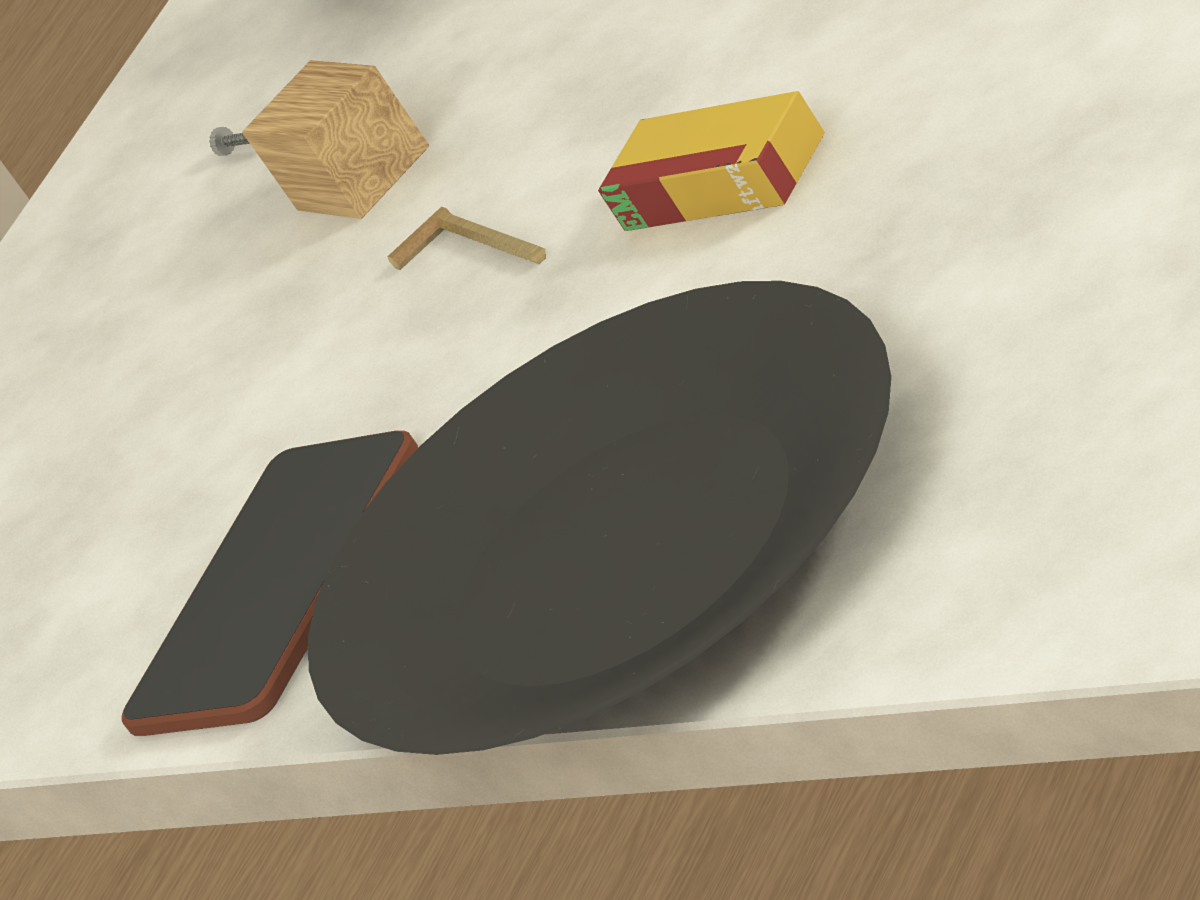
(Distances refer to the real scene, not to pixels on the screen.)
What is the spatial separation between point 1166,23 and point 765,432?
218 millimetres

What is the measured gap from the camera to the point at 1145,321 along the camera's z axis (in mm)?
1659

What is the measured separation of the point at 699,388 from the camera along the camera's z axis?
1.76m

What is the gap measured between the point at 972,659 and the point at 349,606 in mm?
270

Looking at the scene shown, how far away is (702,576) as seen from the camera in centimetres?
167.4

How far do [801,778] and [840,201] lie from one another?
28.1cm

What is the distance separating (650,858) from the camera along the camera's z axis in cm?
279.0

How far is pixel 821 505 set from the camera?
1648mm

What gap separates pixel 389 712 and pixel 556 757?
0.202 feet

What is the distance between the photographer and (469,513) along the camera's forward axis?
1771mm

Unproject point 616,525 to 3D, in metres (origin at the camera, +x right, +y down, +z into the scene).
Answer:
(0.006, 0.026, 1.725)

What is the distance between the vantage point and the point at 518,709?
5.444 feet

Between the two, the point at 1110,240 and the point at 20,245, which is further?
the point at 20,245

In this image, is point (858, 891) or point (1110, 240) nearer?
point (1110, 240)

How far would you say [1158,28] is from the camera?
5.885ft

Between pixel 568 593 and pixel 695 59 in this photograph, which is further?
pixel 695 59

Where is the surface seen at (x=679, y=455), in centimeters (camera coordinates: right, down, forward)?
(2.7, 0.2, 173.7)
